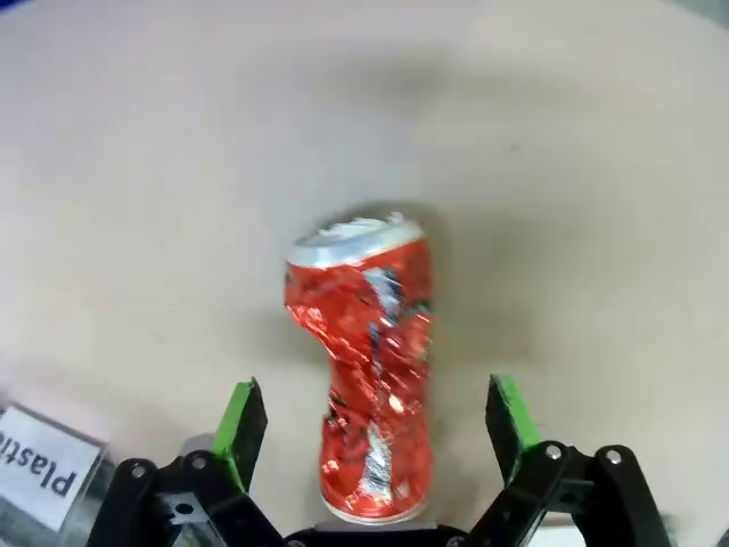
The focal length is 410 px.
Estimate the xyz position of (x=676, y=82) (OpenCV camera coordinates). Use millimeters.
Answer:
(147, -94, 139)

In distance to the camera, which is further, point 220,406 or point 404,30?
point 220,406

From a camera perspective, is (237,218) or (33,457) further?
(33,457)

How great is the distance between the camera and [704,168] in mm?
148

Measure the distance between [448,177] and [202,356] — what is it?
0.15 m

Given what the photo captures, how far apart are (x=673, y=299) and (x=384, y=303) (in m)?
0.15

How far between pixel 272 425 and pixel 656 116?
0.25 m

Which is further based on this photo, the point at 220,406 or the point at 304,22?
the point at 220,406

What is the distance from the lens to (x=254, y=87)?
0.16 metres

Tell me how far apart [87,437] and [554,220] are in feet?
1.07

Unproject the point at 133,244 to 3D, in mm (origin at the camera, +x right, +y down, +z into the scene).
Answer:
(-119, -19, 190)

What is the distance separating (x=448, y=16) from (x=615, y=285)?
0.466 ft

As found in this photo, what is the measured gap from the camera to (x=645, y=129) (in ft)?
0.49

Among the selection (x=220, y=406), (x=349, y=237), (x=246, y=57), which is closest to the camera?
(x=349, y=237)

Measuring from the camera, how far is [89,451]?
0.23 metres

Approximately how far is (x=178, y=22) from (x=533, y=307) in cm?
21.6

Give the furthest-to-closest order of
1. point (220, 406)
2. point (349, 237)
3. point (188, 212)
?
point (220, 406) > point (188, 212) > point (349, 237)

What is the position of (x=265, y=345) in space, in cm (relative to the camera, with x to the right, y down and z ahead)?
(-4.8, 3.1, 19.6)

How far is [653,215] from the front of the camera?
15.9 centimetres

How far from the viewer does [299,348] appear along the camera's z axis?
0.20m

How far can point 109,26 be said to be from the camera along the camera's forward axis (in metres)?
0.16

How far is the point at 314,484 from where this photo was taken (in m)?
0.22

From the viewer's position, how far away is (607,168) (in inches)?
6.15
